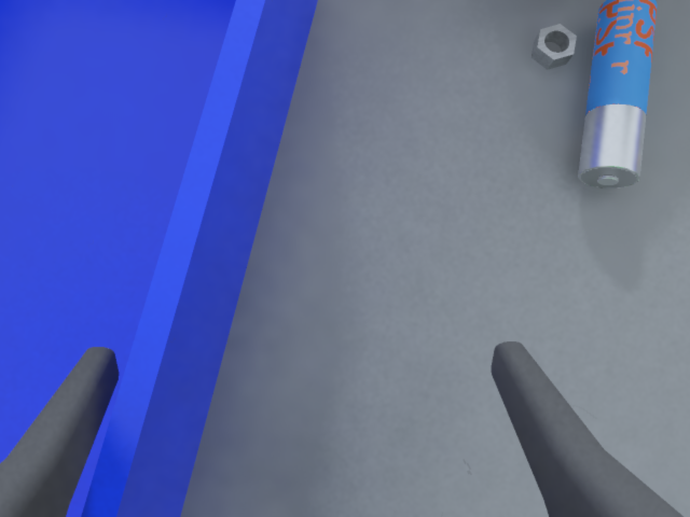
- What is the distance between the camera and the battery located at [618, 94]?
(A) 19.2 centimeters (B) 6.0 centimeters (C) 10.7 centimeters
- (A)
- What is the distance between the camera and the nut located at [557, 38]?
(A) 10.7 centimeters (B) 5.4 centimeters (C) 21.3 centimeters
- (C)
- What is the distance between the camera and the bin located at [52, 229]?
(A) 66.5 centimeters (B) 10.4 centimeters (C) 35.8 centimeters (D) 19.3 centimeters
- (D)
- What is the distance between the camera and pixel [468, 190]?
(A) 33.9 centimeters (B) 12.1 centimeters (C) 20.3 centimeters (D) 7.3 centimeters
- (C)
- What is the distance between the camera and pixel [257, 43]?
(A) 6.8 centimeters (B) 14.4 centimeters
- (B)
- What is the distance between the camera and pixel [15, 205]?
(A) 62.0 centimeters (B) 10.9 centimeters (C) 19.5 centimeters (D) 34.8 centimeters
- (C)
